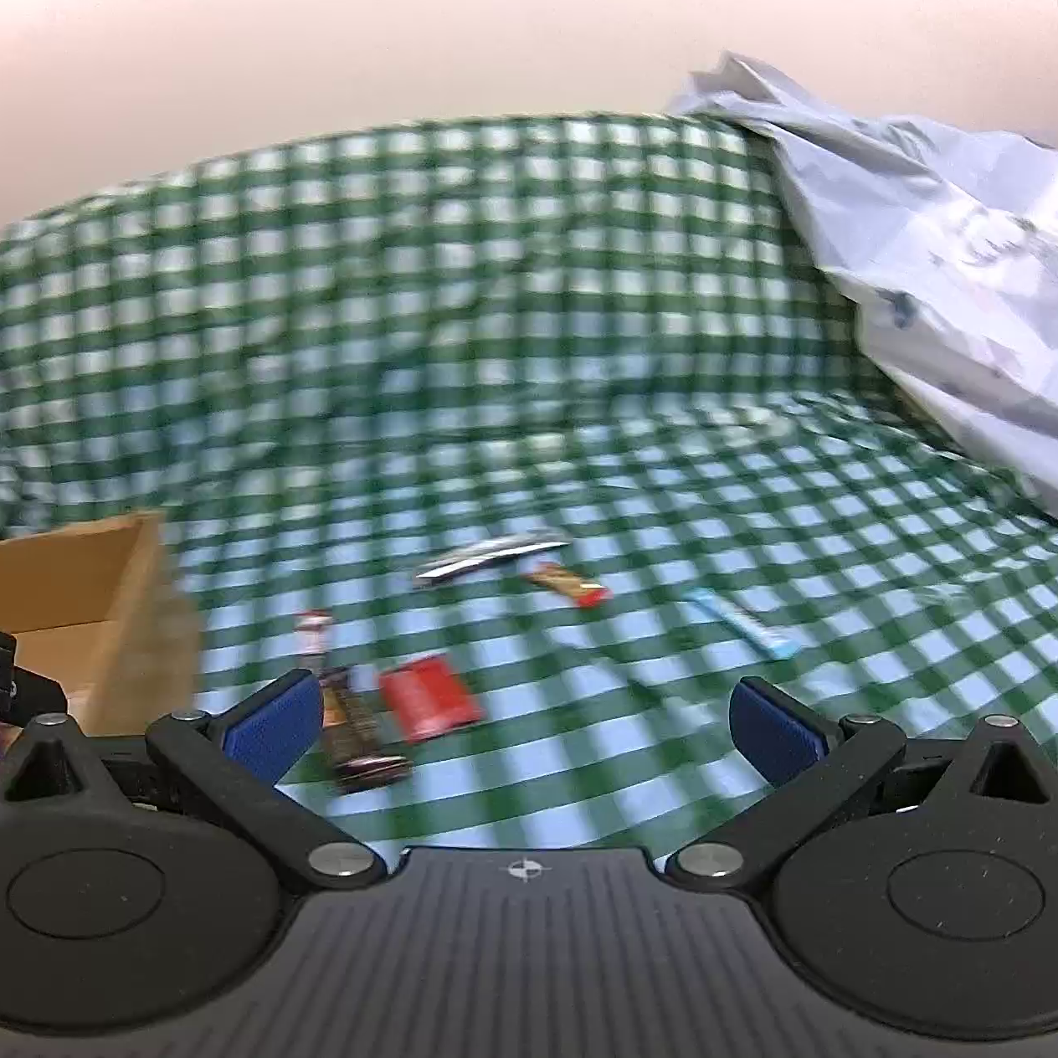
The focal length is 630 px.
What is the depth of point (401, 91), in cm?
72.9
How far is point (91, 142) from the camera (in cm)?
62.5
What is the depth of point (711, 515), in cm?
64.2
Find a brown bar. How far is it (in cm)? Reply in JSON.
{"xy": [358, 732], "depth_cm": 41.0}
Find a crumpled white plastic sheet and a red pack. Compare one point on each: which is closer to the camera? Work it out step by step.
Crumpled white plastic sheet: at (994, 280), depth ≈ 68.7 cm
Red pack: at (429, 695), depth ≈ 45.3 cm
Comparison: 45.3 < 68.7
Answer: red pack
